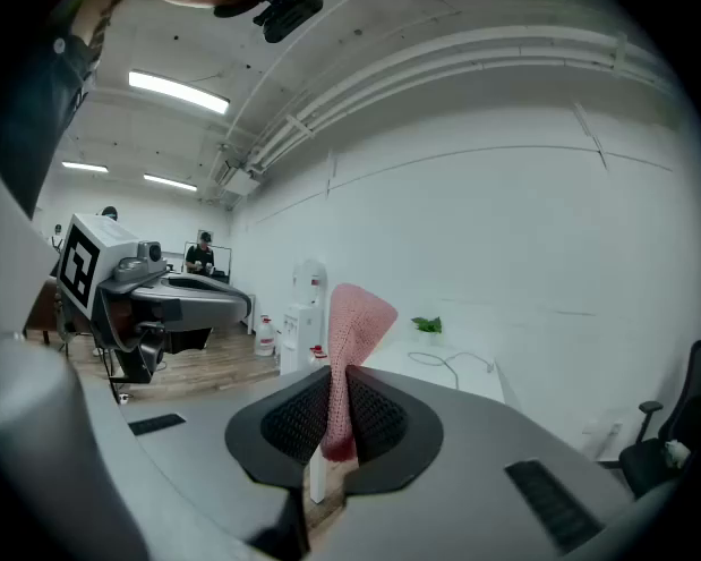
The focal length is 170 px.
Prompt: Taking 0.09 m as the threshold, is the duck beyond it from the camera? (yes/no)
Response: duck not visible

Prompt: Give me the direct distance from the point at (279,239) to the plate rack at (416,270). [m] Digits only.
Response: can't see any plate rack

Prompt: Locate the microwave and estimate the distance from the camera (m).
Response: not in view

